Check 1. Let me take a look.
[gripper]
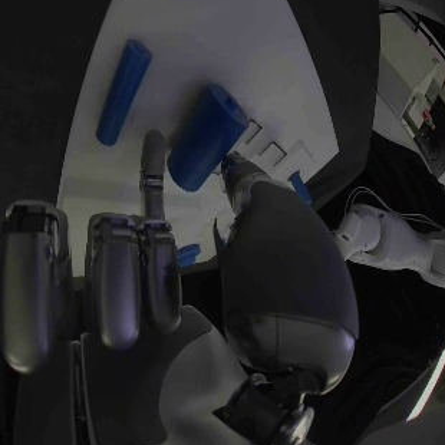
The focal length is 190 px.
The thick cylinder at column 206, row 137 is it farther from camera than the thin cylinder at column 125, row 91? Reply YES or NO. YES
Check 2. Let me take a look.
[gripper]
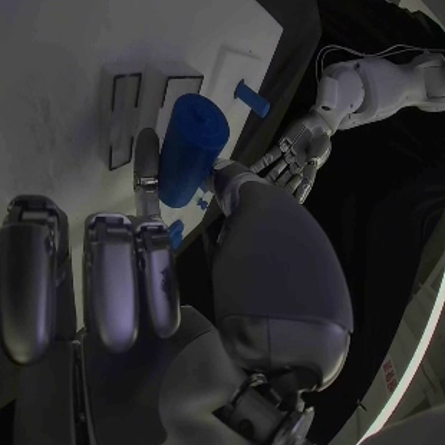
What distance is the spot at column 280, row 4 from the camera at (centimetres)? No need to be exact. 18
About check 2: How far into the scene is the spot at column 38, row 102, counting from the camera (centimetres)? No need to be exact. 5
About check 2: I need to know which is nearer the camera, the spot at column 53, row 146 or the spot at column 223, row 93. spot at column 53, row 146
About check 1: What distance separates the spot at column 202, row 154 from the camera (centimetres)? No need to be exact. 12
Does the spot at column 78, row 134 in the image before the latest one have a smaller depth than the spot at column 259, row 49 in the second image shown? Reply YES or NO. YES
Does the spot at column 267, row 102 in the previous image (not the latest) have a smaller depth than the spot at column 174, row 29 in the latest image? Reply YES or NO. NO
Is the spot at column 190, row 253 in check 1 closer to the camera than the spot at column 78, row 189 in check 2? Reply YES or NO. NO
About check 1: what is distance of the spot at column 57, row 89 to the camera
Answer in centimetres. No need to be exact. 7
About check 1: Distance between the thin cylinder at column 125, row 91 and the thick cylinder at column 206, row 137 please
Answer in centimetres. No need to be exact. 5
